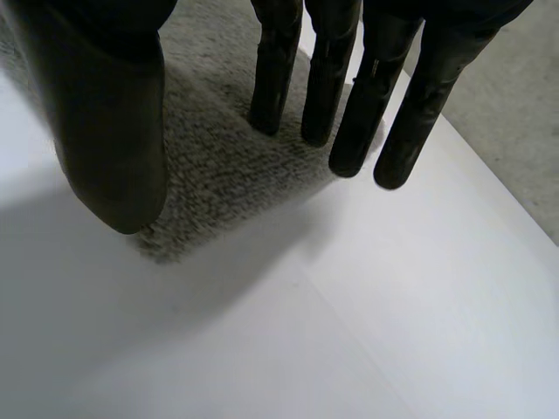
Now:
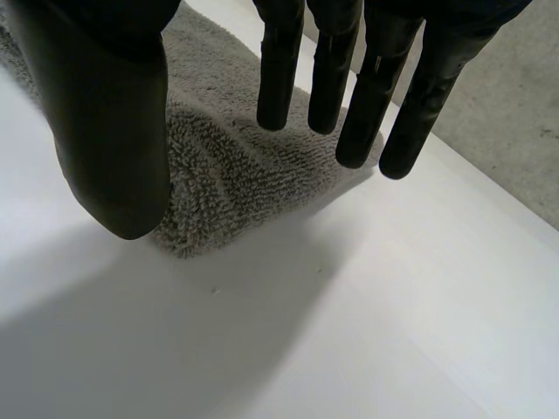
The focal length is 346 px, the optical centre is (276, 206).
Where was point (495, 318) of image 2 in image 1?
[465, 333]
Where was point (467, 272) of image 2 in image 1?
[447, 282]
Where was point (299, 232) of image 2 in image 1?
[279, 235]
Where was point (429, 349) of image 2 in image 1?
[392, 370]
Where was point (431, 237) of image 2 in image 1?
[417, 242]
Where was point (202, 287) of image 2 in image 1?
[161, 302]
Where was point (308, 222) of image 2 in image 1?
[291, 222]
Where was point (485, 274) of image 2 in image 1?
[464, 284]
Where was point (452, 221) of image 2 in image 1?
[443, 222]
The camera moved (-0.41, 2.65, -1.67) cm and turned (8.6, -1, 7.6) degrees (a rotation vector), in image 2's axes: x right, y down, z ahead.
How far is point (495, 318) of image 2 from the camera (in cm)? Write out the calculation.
Match in image 1: (465, 333)
Lens distortion: small
Without the rotation = (465, 333) rotated by (-8.6, 1, -7.6) degrees = (506, 368)
Shift in y = 368 - 318 = 50 px
Pixels from centre = 368 - 206 = 162 px
Depth = (focal length · move down - pixels from centre · move ahead) / shift = (346 · 2.65 - 162 · (-1.67)) / 50 = (916.9 - (-270.54)) / 50 = 1187.44 / 50 = 23.7 cm
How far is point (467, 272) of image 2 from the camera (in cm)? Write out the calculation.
Match in image 1: (447, 282)
Lens distortion: small
Without the rotation = (447, 282) rotated by (-8.6, 1, -7.6) degrees = (474, 314)
Shift in y = 314 - 272 = 42 px
Pixels from centre = 314 - 206 = 108 px
Depth = (focal length · move down - pixels from centre · move ahead) / shift = (346 · 2.65 - 108 · (-1.67)) / 42 = (916.9 - (-180.36)) / 42 = 1097.26 / 42 = 26.1 cm
